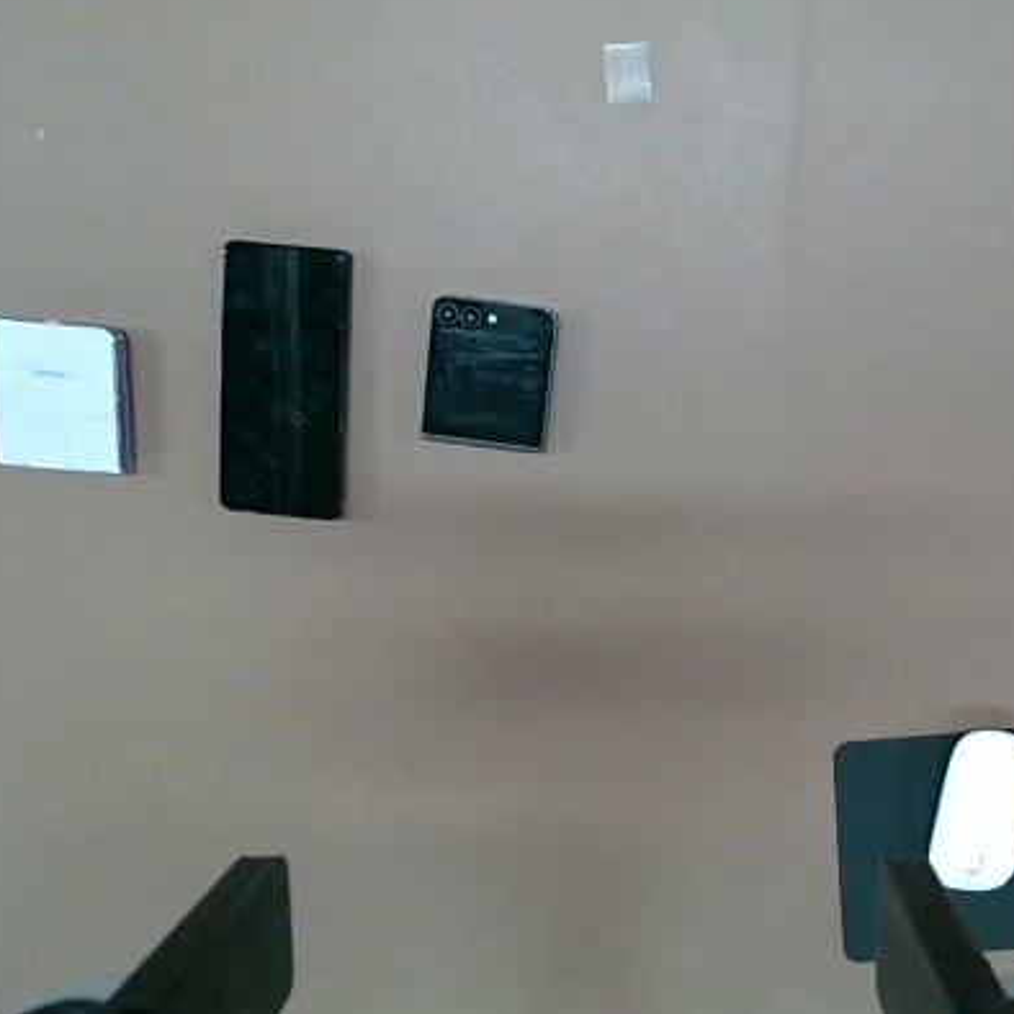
**Question:** Can u tell how long the long slim black phone located at x=284, y=289 is
A) 0.156 m
B) 0.087 m
**Answer:** A

**Question:** Planning a pinch grasp on the small squarish black phone located at x=490, y=377: how wide is it?
A) 0.131 m
B) 0.073 m
C) 0.232 m
**Answer:** B

**Question:** Check whether the long slim black phone located at x=284, y=289 measures more than 0.03 m from side to side.
A) No
B) Yes
**Answer:** B

